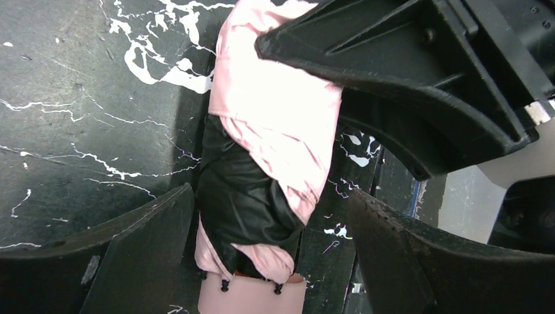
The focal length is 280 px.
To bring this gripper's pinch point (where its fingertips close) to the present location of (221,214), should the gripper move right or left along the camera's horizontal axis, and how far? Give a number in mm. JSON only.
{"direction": "left", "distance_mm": 22}

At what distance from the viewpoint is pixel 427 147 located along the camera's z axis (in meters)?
0.154

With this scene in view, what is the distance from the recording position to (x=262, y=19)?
13.9cm

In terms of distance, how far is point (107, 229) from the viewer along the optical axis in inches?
3.52

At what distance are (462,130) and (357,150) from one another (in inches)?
4.95

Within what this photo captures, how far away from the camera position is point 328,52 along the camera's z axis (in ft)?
0.427

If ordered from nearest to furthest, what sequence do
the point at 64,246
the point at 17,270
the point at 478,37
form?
1. the point at 17,270
2. the point at 64,246
3. the point at 478,37

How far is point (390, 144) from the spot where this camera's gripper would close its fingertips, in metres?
0.081

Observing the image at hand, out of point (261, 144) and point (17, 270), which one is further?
point (261, 144)

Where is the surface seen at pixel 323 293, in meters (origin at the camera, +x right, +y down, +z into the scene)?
(0.042, 0.109, 0.229)

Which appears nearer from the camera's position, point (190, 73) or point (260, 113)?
point (260, 113)

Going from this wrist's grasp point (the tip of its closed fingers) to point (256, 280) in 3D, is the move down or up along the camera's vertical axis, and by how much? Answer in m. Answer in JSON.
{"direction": "down", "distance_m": 0.042}

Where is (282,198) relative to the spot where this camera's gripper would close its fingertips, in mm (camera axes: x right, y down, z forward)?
(7, 0, -20)

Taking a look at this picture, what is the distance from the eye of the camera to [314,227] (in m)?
0.222

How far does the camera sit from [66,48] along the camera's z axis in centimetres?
13.3

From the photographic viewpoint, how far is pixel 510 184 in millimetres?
150

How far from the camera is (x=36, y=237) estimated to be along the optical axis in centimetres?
12.9

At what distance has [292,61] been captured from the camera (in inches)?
5.17

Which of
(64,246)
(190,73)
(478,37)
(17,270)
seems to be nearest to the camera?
(17,270)

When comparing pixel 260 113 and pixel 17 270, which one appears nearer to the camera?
pixel 17 270

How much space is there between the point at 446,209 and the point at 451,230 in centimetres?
3.4

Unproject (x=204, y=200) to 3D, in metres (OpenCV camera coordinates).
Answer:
(-0.034, 0.020, 0.140)

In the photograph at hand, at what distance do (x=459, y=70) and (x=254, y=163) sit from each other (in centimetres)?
9.7

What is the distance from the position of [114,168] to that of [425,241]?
0.468ft

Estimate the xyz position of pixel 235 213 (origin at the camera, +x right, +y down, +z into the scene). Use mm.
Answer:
(-17, 25, 131)

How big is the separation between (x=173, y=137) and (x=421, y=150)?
140 millimetres

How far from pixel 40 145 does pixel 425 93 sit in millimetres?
172
